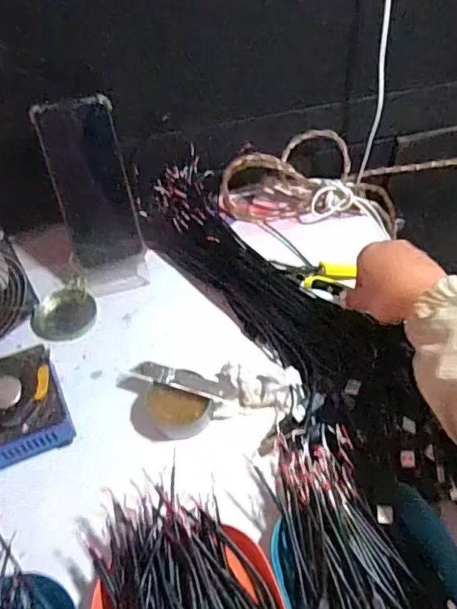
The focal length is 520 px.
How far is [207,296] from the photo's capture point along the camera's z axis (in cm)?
58.8

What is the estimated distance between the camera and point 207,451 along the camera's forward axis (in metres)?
0.474

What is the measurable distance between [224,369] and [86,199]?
0.790ft

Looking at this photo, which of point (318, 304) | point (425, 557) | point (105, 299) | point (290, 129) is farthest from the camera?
point (290, 129)

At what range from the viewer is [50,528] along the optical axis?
0.429 metres

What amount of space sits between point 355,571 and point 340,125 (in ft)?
1.662

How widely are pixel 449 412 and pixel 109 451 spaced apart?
304 millimetres

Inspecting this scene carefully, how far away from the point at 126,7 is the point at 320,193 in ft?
0.922

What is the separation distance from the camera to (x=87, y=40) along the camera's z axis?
1.872 feet

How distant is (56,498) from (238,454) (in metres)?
0.168

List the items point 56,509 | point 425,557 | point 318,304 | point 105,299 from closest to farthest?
point 425,557, point 56,509, point 318,304, point 105,299

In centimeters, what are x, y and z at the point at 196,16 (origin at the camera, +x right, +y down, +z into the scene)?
(-3.2, -29.6, 59.7)

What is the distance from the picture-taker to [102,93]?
0.578 metres

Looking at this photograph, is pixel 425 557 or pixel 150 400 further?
pixel 150 400

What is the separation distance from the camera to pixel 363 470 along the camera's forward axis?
43.8 cm

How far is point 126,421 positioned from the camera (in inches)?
19.77

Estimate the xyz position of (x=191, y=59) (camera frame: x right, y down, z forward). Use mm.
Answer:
(-40, -263, 618)

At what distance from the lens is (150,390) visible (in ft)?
1.618

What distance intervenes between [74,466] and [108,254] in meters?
0.247

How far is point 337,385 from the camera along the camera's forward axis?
48.4 cm

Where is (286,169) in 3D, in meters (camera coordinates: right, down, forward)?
(0.070, -0.158, 0.659)

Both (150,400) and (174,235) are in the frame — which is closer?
(150,400)

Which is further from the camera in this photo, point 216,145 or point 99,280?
point 216,145
